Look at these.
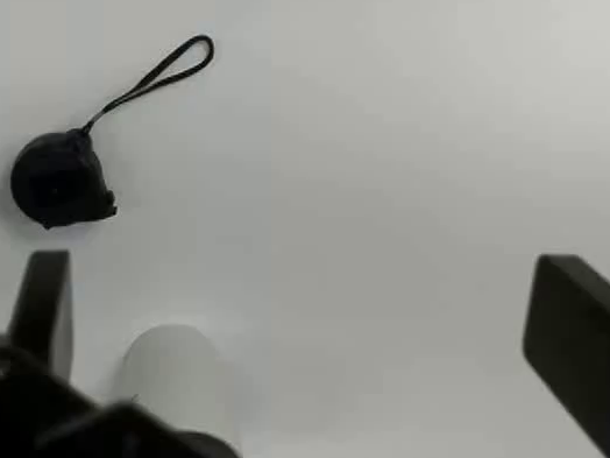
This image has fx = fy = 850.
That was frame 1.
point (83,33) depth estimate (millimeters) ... 532
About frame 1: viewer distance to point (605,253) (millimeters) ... 695
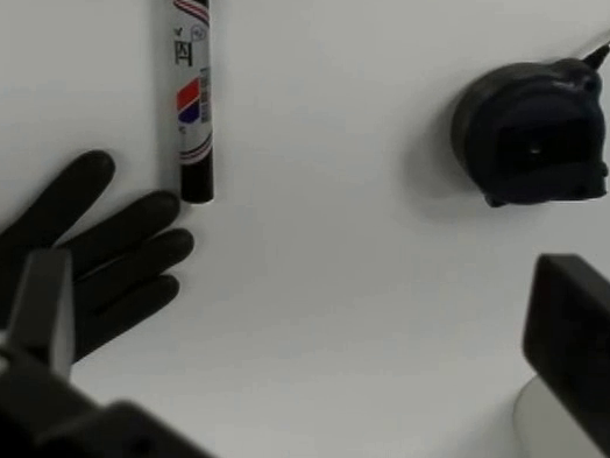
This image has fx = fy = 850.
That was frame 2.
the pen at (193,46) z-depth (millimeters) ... 364
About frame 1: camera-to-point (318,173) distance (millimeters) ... 615
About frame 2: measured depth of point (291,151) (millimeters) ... 412
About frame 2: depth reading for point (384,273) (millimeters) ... 453
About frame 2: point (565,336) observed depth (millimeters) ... 158
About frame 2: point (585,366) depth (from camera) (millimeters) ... 152
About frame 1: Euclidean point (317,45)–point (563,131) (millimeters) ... 190
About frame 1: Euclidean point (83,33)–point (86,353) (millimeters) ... 253
